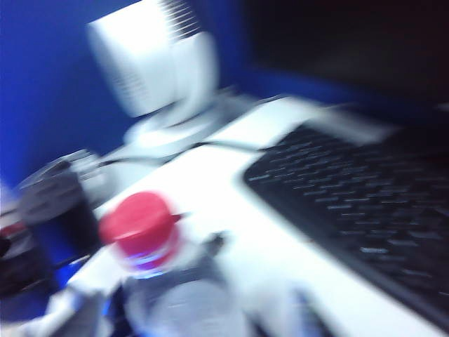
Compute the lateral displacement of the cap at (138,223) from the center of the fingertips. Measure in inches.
left 1.2 inches
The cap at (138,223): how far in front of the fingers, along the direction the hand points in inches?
1.7 inches
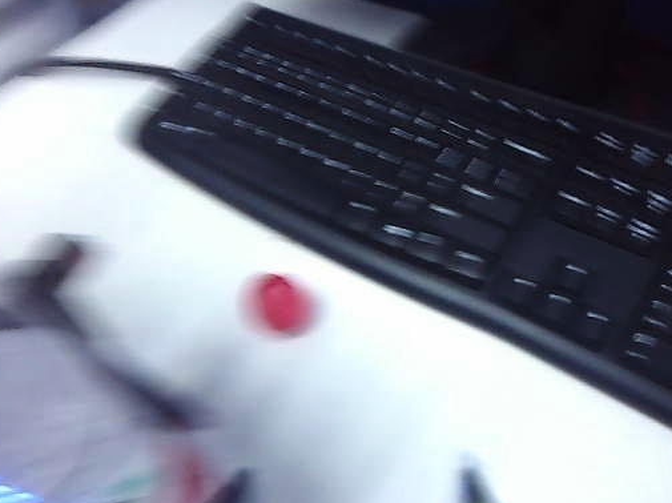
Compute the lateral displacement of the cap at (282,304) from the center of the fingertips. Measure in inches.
left 2.5 inches
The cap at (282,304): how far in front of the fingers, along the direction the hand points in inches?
7.5 inches
